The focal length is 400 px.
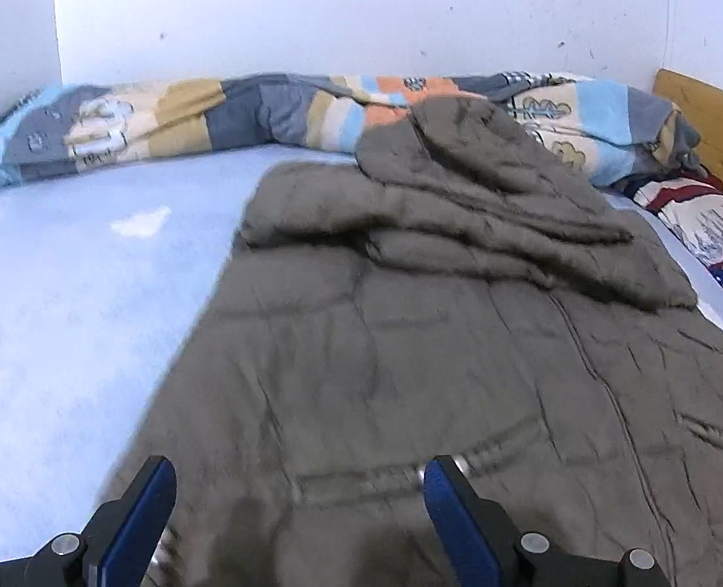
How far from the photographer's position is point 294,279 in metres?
0.26

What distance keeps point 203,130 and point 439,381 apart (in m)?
0.60

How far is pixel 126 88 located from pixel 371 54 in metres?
0.64

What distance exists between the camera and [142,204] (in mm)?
457

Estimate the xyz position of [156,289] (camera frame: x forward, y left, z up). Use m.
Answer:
(0.299, 0.165, 0.007)

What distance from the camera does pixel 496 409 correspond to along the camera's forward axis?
197mm

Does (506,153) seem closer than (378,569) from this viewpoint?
No

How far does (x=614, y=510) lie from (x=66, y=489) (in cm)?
28.1

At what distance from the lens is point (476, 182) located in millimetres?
353

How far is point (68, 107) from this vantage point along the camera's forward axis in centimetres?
60.0

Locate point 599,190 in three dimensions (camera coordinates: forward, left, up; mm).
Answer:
(737, -514, 235)

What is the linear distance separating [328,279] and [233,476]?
15.0 cm

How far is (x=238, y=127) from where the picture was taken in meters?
0.63

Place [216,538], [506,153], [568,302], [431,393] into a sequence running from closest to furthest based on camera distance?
[216,538] → [431,393] → [568,302] → [506,153]

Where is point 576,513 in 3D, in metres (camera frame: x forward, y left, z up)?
(0.149, -0.106, -0.096)

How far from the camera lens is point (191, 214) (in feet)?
1.40

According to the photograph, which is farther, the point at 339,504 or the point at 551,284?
the point at 551,284

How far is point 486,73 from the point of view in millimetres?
1013

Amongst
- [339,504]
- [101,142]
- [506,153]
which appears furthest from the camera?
[101,142]

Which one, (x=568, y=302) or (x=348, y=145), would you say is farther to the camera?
(x=348, y=145)

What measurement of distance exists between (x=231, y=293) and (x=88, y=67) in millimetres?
1190

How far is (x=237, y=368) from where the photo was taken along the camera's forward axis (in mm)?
194

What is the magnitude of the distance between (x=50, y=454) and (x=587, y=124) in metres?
0.93
